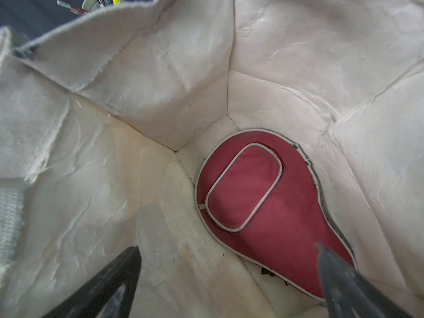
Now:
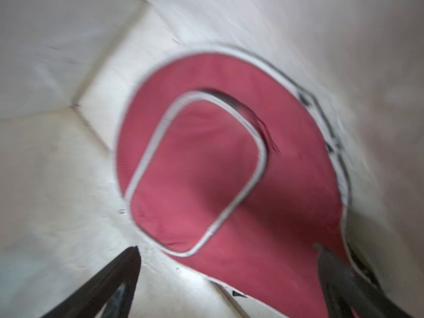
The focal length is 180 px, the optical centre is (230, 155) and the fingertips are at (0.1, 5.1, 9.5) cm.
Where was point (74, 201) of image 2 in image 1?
[173, 196]
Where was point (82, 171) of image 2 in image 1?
[177, 183]
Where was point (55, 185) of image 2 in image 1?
[167, 185]
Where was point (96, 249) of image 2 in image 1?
[181, 227]
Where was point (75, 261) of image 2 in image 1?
[173, 228]
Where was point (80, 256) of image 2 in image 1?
[174, 226]
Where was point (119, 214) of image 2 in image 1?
[193, 211]
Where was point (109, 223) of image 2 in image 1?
[187, 215]
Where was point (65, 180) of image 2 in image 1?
[170, 184]
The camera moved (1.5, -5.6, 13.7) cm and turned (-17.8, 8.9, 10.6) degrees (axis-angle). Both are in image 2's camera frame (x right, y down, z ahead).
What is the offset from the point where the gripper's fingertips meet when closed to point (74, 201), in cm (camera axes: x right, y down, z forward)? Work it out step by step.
In image 1: (173, 196)
Lens distortion: small
Without the rotation = (173, 196) rotated by (17.8, -8.9, -10.6) degrees = (147, 153)
Shift in x = 147 - 74 = 73 px
Pixels from centre = 147 - 230 = -83 px
Depth = (focal length · move right - pixels from centre · move ahead) / shift = (180 · 1.5 - (-83) · 13.7) / 73 = (270 - (-1137.1)) / 73 = 1407.1 / 73 = 19.3 cm
Right of the camera ≈ -16.8 cm
Down from the camera ≈ 4.6 cm
From the fingertips = (right, down, depth) - fingertips = (-16.8, 4.6, 19.3) - (0.1, 5.1, 9.5) = (-16.9, -0.5, 9.8) cm
Between the fingers? no
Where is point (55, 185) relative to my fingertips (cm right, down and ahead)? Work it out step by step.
In image 1: (167, 185)
Lens distortion: small
Without the rotation = (167, 185) rotated by (17.8, -8.9, -10.6) degrees = (137, 143)
Shift in x = 137 - 55 = 82 px
Pixels from centre = 137 - 230 = -93 px
Depth = (focal length · move right - pixels from centre · move ahead) / shift = (180 · 1.5 - (-93) · 13.7) / 82 = (270 - (-1274.1)) / 82 = 1544.1 / 82 = 18.8 cm
Right of the camera ≈ -18.3 cm
Down from the camera ≈ 2.9 cm
From the fingertips = (right, down, depth) - fingertips = (-18.3, 2.9, 18.8) - (0.1, 5.1, 9.5) = (-18.4, -2.2, 9.3) cm
Between the fingers? no
